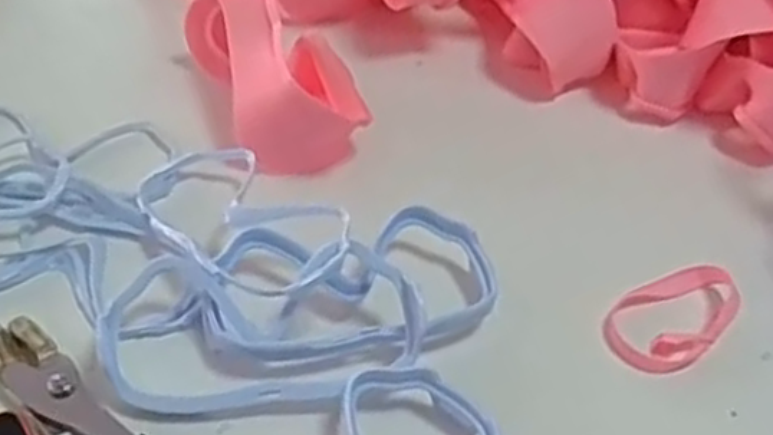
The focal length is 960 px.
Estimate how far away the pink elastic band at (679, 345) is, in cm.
51.5
